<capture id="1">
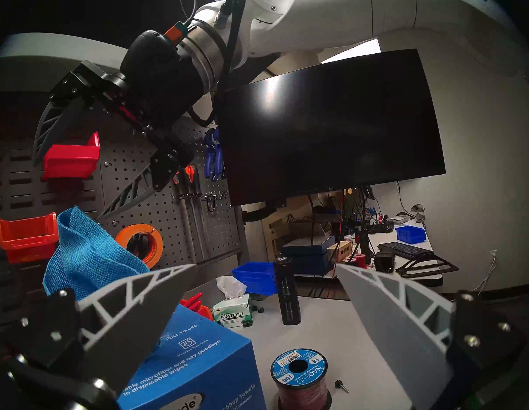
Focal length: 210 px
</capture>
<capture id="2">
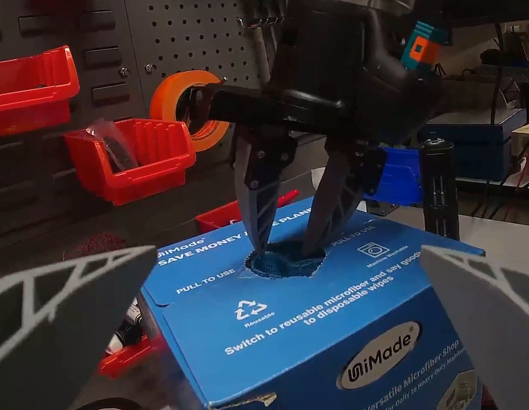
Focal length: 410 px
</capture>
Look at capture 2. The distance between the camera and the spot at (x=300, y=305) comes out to 22.1 centimeters.
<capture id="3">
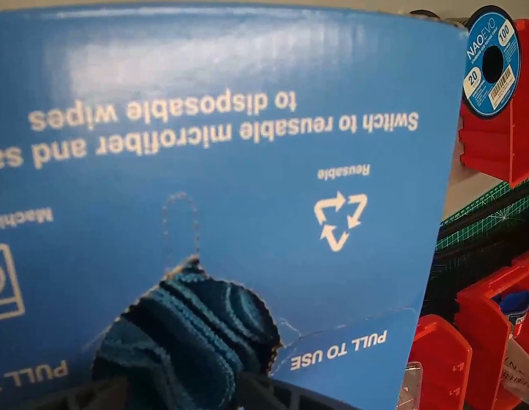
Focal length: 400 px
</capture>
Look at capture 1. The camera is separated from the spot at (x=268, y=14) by 20.0 centimeters.
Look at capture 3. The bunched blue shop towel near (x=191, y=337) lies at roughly 10.3 centimeters from the camera.
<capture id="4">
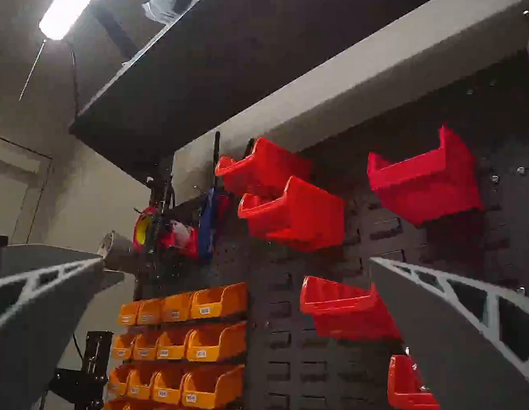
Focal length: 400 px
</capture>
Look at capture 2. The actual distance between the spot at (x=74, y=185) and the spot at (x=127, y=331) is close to 21.8 centimeters.
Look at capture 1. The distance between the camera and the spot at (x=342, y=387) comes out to 34.3 centimeters.
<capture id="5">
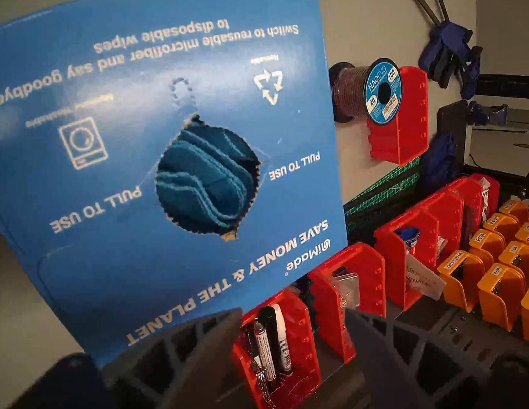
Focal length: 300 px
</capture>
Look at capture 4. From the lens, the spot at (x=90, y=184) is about 217.1 centimeters away.
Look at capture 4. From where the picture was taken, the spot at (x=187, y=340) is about 75.8 centimeters away.
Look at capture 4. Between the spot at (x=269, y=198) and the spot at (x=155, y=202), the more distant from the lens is the spot at (x=155, y=202).
